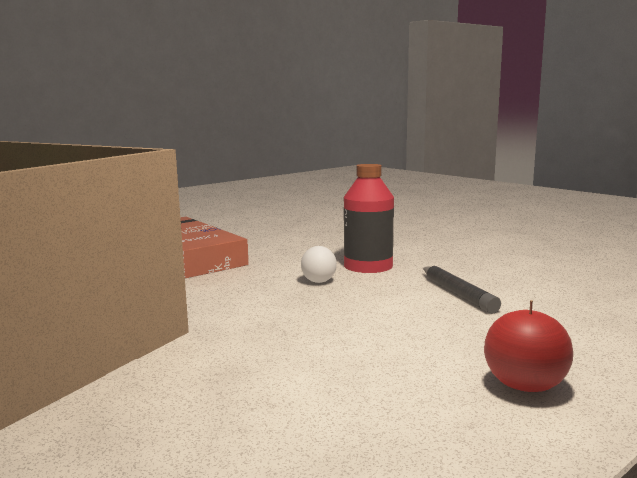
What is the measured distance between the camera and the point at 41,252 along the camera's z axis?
414 millimetres

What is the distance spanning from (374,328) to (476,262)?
25.9 cm

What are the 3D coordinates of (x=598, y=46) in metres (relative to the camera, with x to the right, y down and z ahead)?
(1.092, -0.750, 2.325)

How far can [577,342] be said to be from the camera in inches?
20.69

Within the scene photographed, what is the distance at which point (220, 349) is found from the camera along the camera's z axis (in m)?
0.522

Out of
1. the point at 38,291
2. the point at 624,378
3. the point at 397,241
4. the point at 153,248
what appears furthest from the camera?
the point at 397,241

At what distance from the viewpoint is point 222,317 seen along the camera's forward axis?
1.954ft

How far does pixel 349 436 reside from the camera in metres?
0.388

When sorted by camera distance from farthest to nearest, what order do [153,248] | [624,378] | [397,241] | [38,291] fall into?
[397,241], [153,248], [624,378], [38,291]

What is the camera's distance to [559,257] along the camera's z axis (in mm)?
784

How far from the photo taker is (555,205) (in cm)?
111.9

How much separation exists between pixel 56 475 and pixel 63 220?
17.2cm

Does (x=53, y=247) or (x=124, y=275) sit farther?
(x=124, y=275)

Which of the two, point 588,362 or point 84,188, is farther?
point 588,362

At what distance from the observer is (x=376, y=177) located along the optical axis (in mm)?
722

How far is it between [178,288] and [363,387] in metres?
0.197

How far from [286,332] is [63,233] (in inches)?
8.64

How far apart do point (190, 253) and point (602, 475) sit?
503mm

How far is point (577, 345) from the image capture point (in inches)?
20.46

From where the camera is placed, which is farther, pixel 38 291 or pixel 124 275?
pixel 124 275

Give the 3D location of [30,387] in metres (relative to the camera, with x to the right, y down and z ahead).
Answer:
(-0.202, 0.104, 0.418)

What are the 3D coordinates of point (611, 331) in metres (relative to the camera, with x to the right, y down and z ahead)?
(0.269, 0.084, 0.548)

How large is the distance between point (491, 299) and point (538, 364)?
0.587ft
